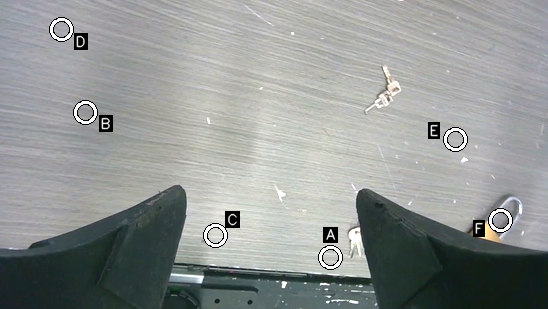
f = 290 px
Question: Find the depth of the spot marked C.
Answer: Maybe 33.7 centimeters.

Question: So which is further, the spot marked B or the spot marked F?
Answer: That would be the spot marked F.

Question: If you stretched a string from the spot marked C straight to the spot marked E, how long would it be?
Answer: Somewhere around 35.5 centimeters.

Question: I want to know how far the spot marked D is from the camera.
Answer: Approximately 27.2 centimeters.

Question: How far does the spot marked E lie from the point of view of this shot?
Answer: About 40.2 centimeters.

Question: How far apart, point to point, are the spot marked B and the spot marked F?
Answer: Somewhere around 59.0 centimeters.

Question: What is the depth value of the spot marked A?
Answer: Roughly 37.9 centimeters.

